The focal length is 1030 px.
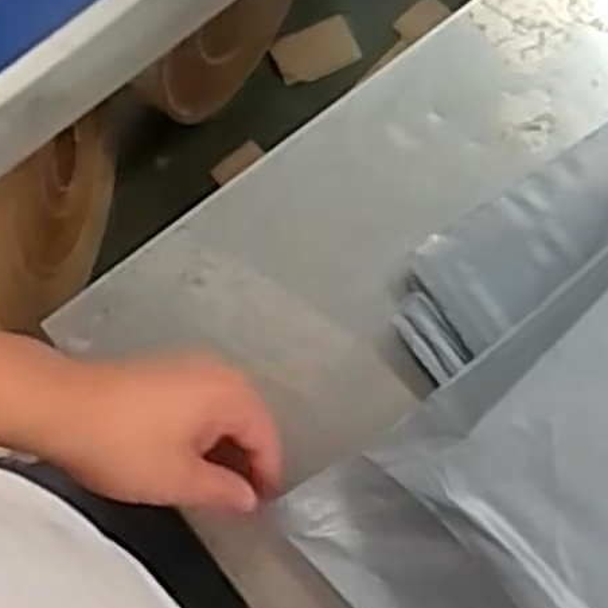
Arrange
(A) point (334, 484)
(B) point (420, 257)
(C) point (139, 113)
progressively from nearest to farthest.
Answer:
(A) point (334, 484), (B) point (420, 257), (C) point (139, 113)

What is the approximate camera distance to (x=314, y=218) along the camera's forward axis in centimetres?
67.2

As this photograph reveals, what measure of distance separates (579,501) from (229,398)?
0.616ft

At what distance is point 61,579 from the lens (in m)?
0.365

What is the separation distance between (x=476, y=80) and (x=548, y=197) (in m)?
0.111

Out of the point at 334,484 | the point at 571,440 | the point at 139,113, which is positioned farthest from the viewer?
the point at 139,113

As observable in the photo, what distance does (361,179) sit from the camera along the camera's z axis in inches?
26.63

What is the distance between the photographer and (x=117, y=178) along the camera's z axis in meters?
1.503

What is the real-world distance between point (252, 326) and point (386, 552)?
0.168 metres

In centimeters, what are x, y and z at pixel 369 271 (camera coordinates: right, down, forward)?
(4.2, -2.1, 65.5)

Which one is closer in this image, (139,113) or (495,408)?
(495,408)

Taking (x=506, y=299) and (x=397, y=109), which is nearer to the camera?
(x=506, y=299)

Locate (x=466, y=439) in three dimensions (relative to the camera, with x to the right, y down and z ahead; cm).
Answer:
(8.2, 6.8, 51.8)

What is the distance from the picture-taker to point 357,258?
659mm

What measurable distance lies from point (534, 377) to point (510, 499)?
2.48 inches

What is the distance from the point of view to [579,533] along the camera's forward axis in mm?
504

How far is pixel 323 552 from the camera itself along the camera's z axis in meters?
0.583

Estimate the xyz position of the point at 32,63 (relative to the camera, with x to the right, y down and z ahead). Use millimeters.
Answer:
(-238, -212, 912)

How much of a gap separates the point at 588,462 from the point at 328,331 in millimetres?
200

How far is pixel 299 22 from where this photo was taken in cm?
161.5

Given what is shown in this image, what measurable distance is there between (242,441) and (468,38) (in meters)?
0.321

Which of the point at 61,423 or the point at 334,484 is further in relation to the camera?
the point at 334,484

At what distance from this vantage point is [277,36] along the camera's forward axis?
63.31 inches
